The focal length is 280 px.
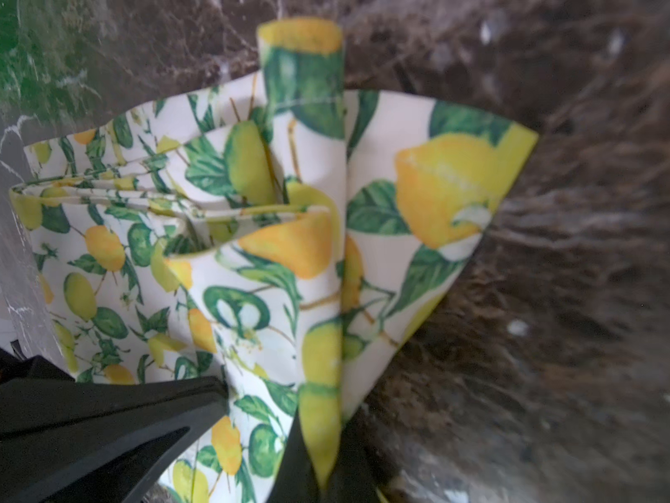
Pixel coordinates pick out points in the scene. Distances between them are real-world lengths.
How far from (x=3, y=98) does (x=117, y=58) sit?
0.203m

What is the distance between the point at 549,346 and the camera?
0.068 meters

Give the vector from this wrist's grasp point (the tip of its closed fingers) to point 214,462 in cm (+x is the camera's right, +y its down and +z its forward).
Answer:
(-5.7, 5.1, 4.8)

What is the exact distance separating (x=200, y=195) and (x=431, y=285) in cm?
7.7

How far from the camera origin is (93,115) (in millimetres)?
154

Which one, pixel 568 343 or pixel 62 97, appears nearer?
pixel 568 343

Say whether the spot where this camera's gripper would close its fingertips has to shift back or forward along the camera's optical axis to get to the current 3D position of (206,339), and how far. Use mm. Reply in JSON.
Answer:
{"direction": "forward", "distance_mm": 31}

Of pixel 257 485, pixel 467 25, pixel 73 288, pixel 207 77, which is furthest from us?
pixel 73 288

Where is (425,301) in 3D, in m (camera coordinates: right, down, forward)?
(0.024, 0.013, 0.076)

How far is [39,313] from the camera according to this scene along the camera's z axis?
1.100 feet

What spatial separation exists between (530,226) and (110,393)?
0.151 metres

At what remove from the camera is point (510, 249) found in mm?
68

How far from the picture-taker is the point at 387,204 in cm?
7.2

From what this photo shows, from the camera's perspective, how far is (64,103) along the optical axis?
6.67 inches

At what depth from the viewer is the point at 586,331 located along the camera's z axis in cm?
6.4

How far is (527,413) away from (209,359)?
121 mm

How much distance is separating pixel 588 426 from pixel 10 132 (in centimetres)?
40.8

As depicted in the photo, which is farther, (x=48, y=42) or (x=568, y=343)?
(x=48, y=42)

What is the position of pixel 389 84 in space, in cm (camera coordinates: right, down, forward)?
(1.4, -4.0, 7.2)

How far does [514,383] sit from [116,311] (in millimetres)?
184

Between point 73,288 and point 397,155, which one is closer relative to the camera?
point 397,155

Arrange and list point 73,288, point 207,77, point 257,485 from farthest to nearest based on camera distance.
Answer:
point 73,288 > point 257,485 > point 207,77

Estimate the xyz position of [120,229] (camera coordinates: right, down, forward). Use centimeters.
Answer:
(-10.4, -1.0, 13.2)

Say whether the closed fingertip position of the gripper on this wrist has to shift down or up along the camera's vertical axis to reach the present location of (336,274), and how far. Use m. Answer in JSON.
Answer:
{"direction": "up", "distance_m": 0.044}

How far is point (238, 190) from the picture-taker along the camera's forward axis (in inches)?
3.29

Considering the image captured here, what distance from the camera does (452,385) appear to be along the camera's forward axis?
0.271 ft

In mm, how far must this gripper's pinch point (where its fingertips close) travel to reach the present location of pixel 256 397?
38
